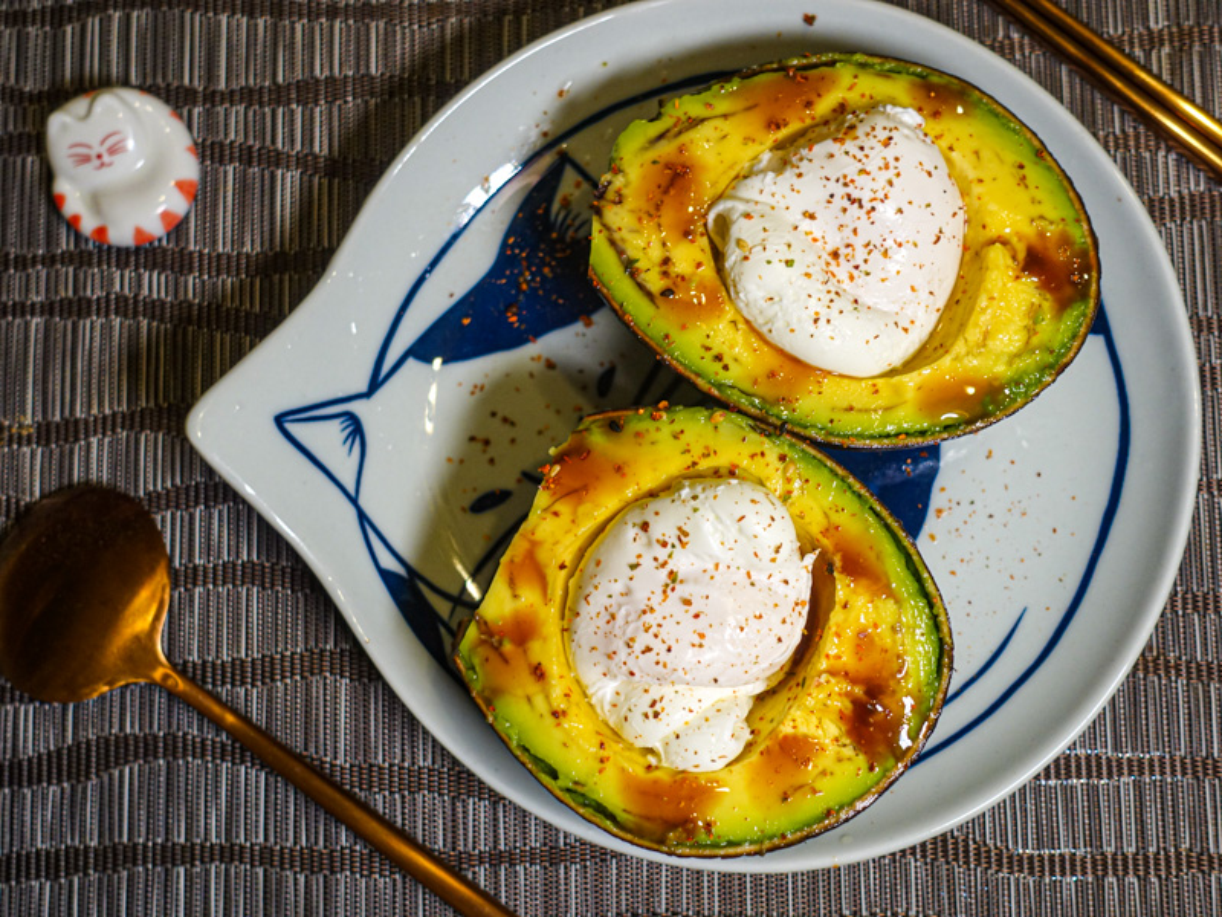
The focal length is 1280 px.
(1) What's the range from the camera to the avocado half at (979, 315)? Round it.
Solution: Approximately 26cm.
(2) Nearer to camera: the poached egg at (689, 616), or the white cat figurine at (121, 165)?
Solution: The closer one is the poached egg.
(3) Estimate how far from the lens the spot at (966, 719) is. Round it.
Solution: I'd say 29cm.
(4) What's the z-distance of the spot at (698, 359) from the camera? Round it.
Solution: 26cm or so.
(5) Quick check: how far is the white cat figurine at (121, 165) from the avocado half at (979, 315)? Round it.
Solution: They're about 20cm apart.
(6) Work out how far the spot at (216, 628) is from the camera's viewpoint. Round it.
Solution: Looks like 30cm.
